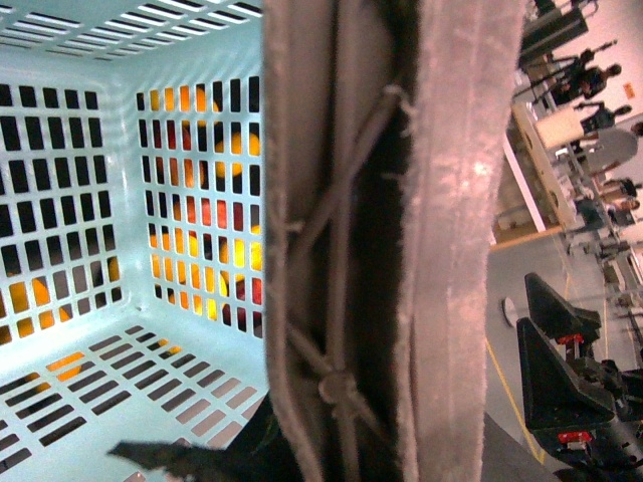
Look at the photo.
- Distance of the spot at pixel (145, 390) from the lens?
- around 277 millimetres
- What's the distance from my viewpoint to the spot at pixel (91, 301)?
- around 325 millimetres
- I'm wondering how far the spot at pixel (91, 301) is from the spot at pixel (220, 320).
- around 107 millimetres
- distance from camera to the spot at pixel (220, 320)?
- around 324 millimetres
